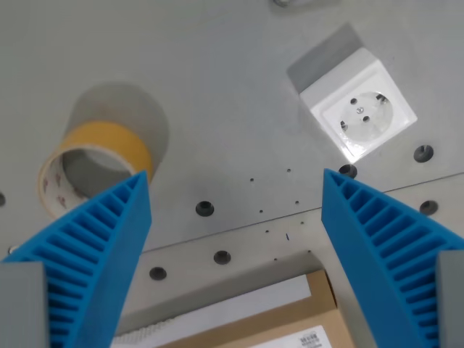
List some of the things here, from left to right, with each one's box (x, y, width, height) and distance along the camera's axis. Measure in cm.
1. yellow tape roll: [38, 121, 116, 97]; 38.3 cm
2. brown cardboard box: [162, 270, 193, 78]; 41.6 cm
3. white power socket: [300, 48, 117, 115]; 35.1 cm

